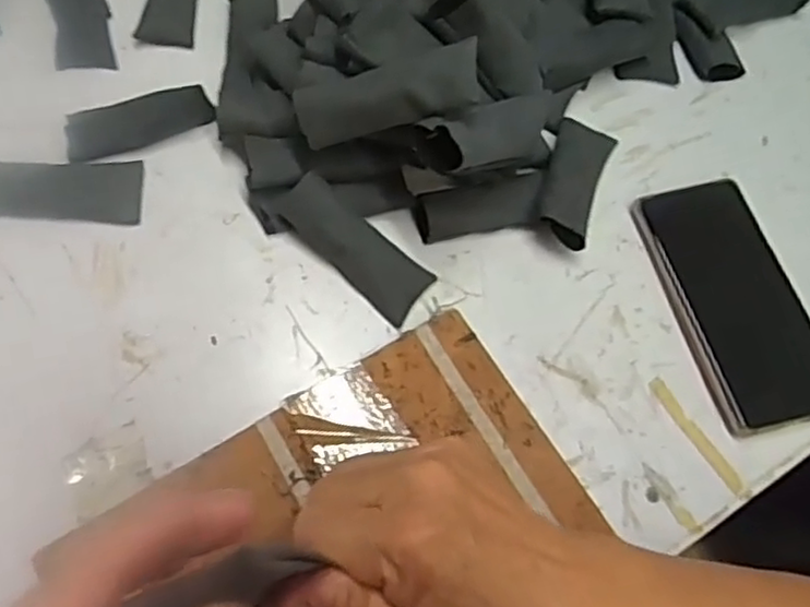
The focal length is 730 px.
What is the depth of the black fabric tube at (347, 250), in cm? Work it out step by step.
Edges: (285, 193), (414, 305)
Physical span ≈ 10.7 cm
Span in the image = √((414 − 285)² + (305 − 193)²) = 171 px
Distance = focal length × physical span ÷ span in the image = 730 × 10.7 ÷ 171 = 45.7 cm
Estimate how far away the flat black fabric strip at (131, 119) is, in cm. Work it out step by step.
Edges: (67, 144), (213, 106)
Physical span ≈ 10.5 cm
Span in the image = √((213 − 67)² + (144 − 106)²) = 151 px
Distance = focal length × physical span ÷ span in the image = 730 × 10.5 ÷ 151 = 50.8 cm
